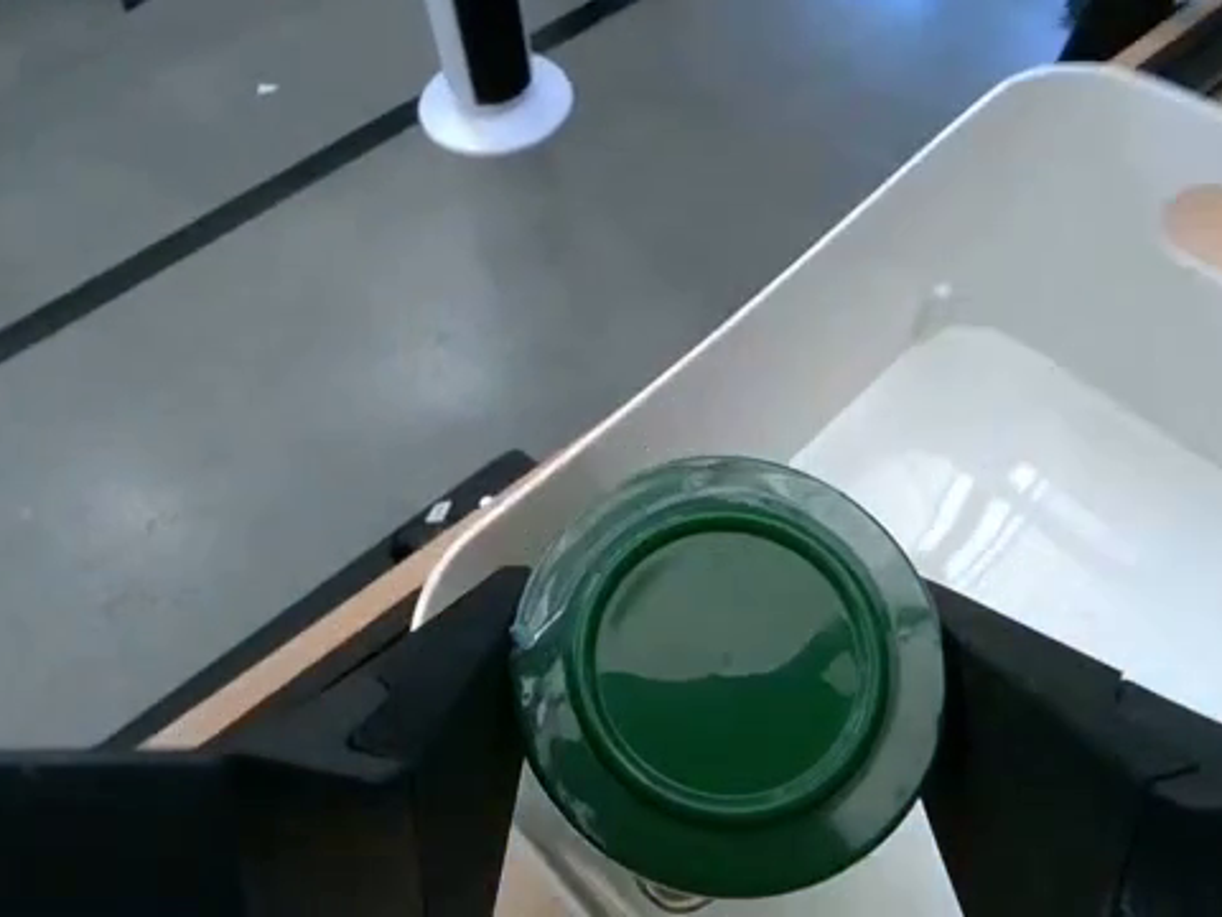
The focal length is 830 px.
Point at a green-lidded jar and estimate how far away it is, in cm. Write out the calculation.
Location: (726, 666)
Opposite edges: (574, 522), (886, 834)
Apparent size = √((886 − 574)² + (834 − 522)²) = 441 px
True size ≈ 4.3 cm
Depth = focal length × true size ÷ apparent size = 830 × 4.3 ÷ 441 = 8.1 cm
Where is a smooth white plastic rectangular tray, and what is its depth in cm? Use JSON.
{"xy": [1123, 447], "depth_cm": 21.5}
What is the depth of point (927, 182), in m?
0.166
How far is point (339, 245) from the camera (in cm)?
139.8
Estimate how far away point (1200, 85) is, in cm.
26.4
